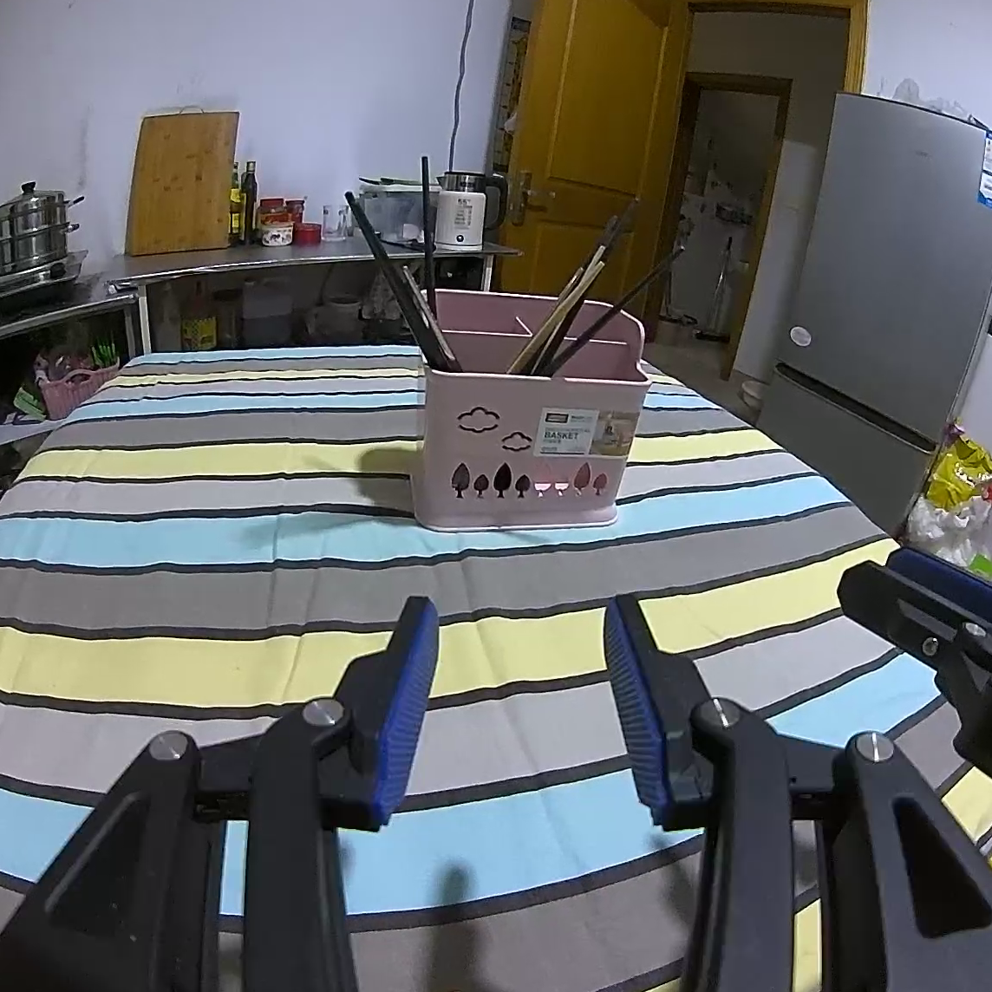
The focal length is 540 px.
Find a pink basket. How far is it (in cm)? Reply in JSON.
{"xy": [518, 450], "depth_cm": 33.5}
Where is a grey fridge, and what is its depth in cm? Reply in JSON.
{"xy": [894, 305], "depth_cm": 95.7}
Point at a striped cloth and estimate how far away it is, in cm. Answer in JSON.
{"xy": [195, 556], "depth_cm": 28.1}
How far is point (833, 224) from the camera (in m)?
1.015
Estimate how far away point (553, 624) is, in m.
0.287
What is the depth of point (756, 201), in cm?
336.7
